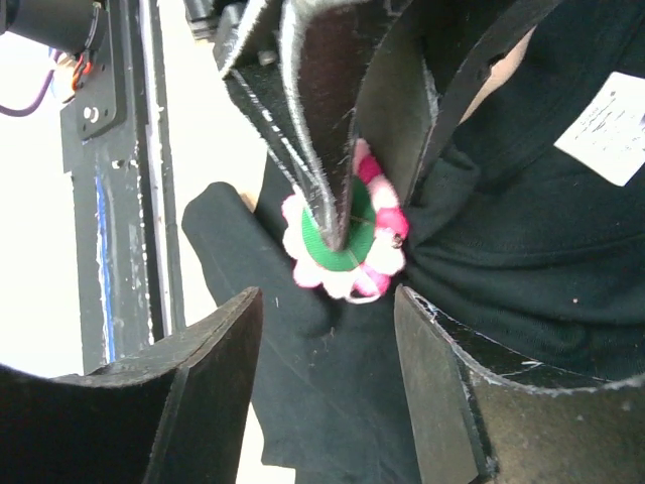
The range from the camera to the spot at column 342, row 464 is 7.7 in.
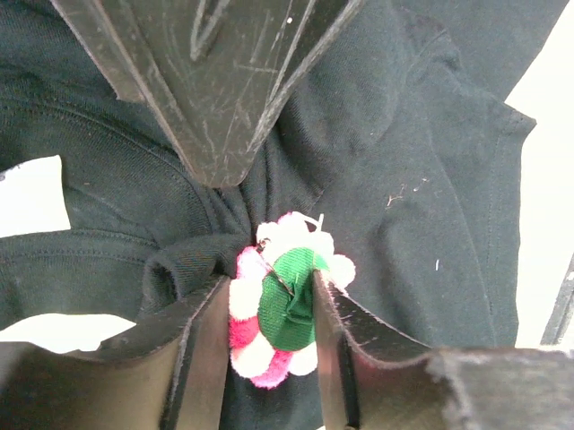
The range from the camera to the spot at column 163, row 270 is 4.8 in.
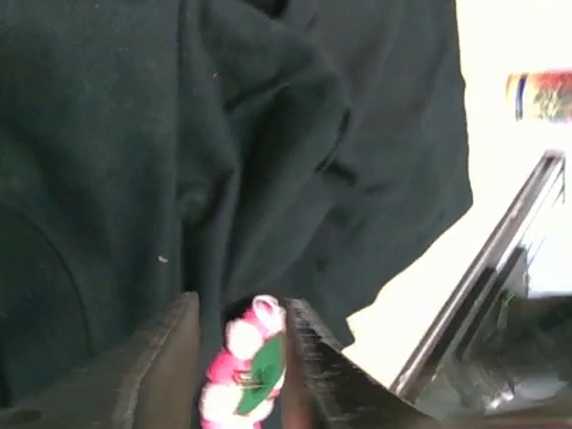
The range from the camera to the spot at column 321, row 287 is 11.8 in.
